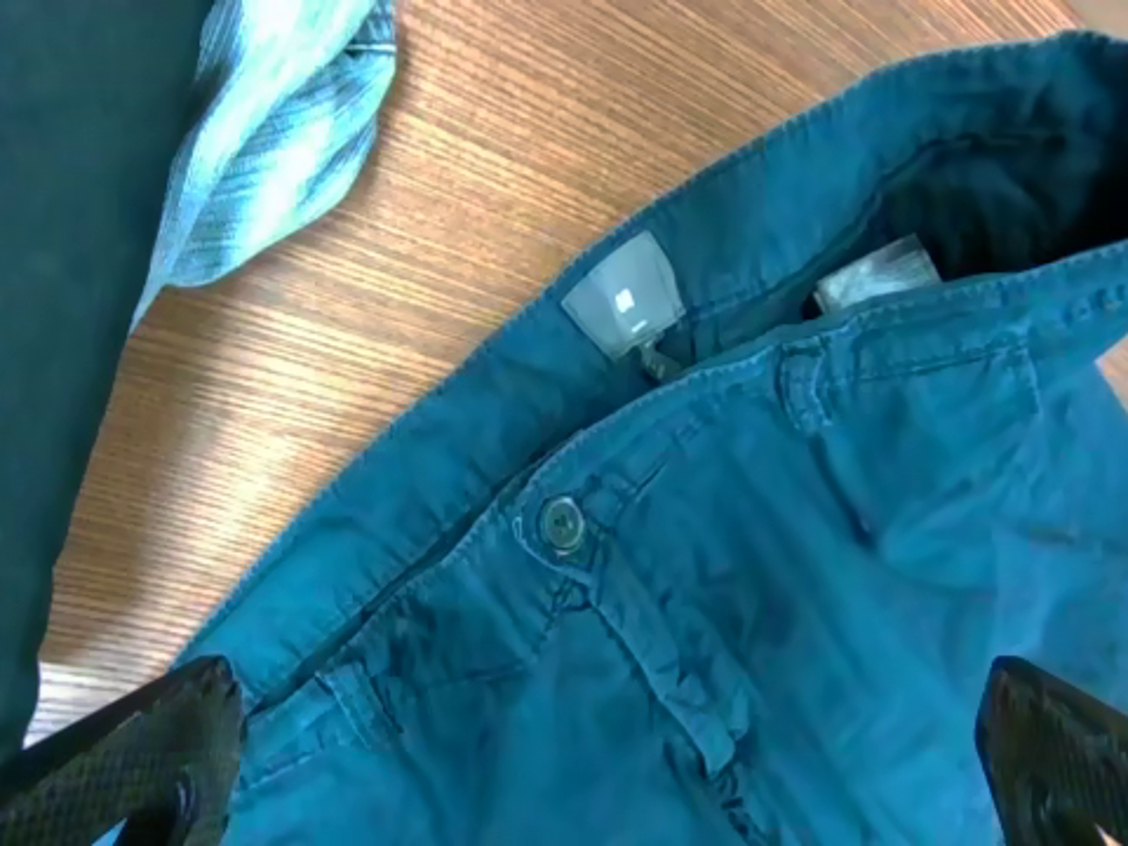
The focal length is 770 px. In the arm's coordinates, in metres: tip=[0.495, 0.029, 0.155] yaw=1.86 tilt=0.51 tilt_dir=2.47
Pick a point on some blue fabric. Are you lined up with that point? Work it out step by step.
Blue fabric: pixel (294, 55)
Going straight down, the gripper lands at: (399, 448)
Gap right in the picture ≈ -0.026 m
Gap up in the picture ≈ 0.103 m
Picture right, in the arm's axes = (cos(yaw), sin(yaw)) = (cos(1.86), sin(1.86)) = (-0.285, 0.958)
Picture up, in the arm's axes = (-sin(yaw), cos(yaw)) = (-0.958, -0.285)
Move = gap right × picture right + gap up × picture up = -0.026 × (-0.285, 0.958) + 0.103 × (-0.958, -0.285) = (-0.091, -0.054) m
Target = tip + move = (0.495, 0.029) + (-0.091, -0.054) = (0.404, -0.025) m
Distance to move = √((-0.091)² + (-0.054)²) = 0.106 m
Lined up (within 0.02 m)? 0.106 ≥ 0.02, so no
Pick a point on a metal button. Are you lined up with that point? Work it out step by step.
Metal button: pixel (560, 513)
Going straight down, the gripper lands at: (399, 448)
Gap right in the picture ≈ 0.052 m
Gap up in the picture ≈ -0.026 m
Picture right, in the arm's axes = (cos(yaw), sin(yaw)) = (cos(1.86), sin(1.86)) = (-0.285, 0.958)
Picture up, in the arm's axes = (-sin(yaw), cos(yaw)) = (-0.958, -0.285)
Move = gap right × picture right + gap up × picture up = 0.052 × (-0.285, 0.958) + (-0.026) × (-0.958, -0.285) = (0.010, 0.057) m
Target = tip + move = (0.495, 0.029) + (0.010, 0.057) = (0.505, 0.086) m
Distance to move = √(0.010² + 0.057²) = 0.058 m
Lined up (within 0.02 m)? 0.058 ≥ 0.02, so no
